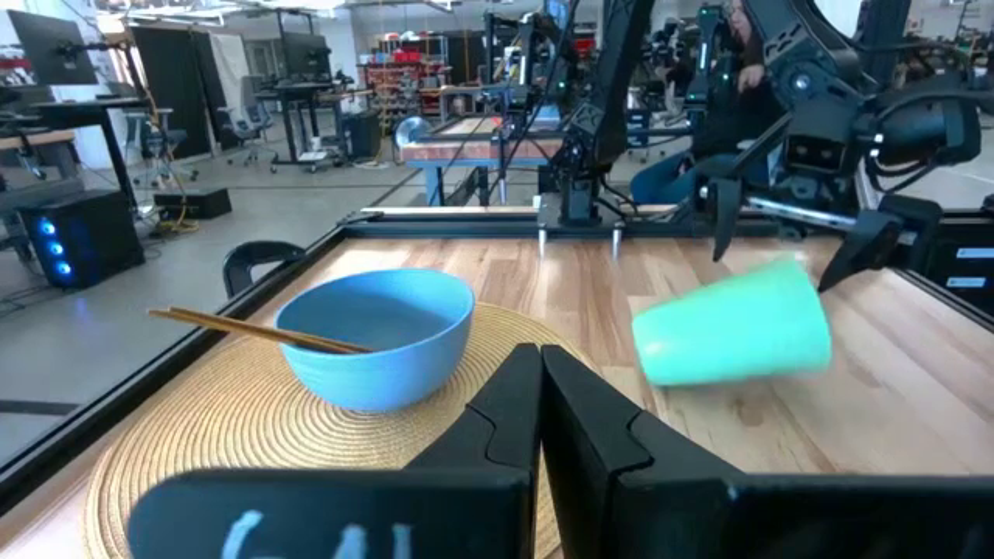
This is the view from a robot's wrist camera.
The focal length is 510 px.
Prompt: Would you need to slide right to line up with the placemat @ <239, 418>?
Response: No.

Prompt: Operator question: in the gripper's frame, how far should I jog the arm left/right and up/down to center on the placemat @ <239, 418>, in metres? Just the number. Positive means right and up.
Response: -0.215, -0.177

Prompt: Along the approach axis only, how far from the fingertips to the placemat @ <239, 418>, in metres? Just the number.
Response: 0.235

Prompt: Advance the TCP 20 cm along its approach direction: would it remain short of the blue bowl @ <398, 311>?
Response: Yes.

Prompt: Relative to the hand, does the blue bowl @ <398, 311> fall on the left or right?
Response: left

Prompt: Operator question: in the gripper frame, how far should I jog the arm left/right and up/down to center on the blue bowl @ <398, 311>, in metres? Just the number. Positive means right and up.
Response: -0.107, -0.129

